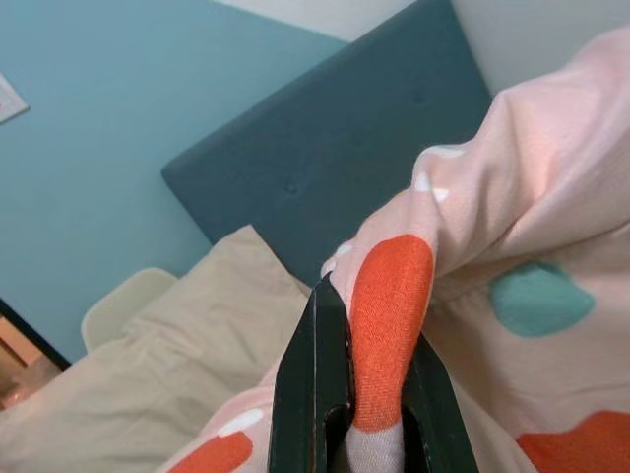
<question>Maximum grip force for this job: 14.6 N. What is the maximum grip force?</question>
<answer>14.6 N</answer>
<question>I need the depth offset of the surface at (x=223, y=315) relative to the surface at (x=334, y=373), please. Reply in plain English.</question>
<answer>About 0.764 metres.</answer>
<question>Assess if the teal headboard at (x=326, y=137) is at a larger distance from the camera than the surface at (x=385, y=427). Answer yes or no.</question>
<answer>Yes.</answer>
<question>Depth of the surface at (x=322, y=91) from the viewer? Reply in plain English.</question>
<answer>It's 0.957 metres away.</answer>
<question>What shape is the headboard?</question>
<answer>Roughly rectangular.</answer>
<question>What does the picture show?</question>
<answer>A dark gripper pinches a patterned pink fabric over a bed, with a beige pillow and a blue wall behind.</answer>
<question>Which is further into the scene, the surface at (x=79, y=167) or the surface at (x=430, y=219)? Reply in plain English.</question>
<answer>The surface at (x=79, y=167) is deeper.</answer>
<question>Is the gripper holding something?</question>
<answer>Yes, it is.</answer>
